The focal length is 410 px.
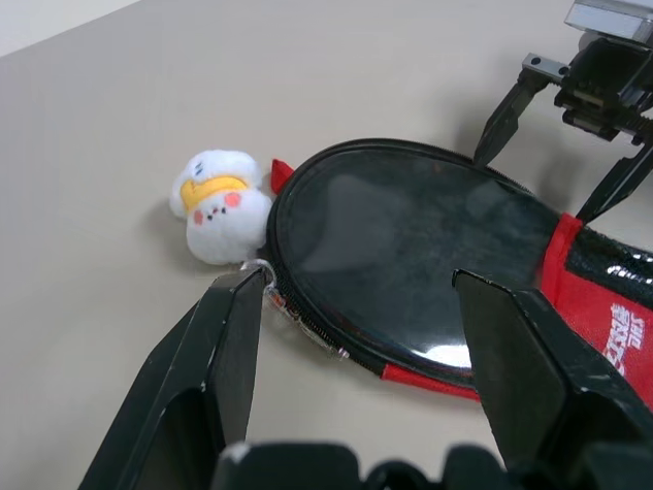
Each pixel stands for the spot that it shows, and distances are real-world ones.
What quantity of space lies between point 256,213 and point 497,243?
0.140 metres

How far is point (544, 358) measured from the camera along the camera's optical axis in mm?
65

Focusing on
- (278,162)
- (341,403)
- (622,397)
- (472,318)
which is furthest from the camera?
(278,162)

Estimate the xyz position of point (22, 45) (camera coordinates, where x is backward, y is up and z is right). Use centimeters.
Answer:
(-34.7, 17.2, -26.2)

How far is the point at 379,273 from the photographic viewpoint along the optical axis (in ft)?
0.706

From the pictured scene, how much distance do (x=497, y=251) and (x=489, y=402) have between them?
0.167 meters

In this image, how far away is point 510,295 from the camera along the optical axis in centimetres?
7.7

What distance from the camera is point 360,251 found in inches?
8.76

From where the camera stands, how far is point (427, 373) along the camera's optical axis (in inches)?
7.30

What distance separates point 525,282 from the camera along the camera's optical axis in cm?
22.1

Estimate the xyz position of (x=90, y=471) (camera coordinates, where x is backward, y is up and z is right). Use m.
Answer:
(-0.054, -0.031, -0.032)

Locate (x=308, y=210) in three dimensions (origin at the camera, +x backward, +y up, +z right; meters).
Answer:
(-0.234, 0.019, -0.010)

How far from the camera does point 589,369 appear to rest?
62mm

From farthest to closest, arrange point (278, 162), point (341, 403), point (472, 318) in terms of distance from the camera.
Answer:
point (278, 162) > point (341, 403) > point (472, 318)

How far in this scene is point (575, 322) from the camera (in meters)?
0.197

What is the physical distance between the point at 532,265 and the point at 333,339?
12.2 centimetres

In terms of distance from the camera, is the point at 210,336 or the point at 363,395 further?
the point at 363,395

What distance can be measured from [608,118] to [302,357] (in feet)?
0.754

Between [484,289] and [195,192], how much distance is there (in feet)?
0.518

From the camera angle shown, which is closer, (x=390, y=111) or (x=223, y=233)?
(x=223, y=233)

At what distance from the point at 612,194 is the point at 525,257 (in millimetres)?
62

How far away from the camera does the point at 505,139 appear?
28.1 centimetres

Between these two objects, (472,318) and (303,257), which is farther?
(303,257)
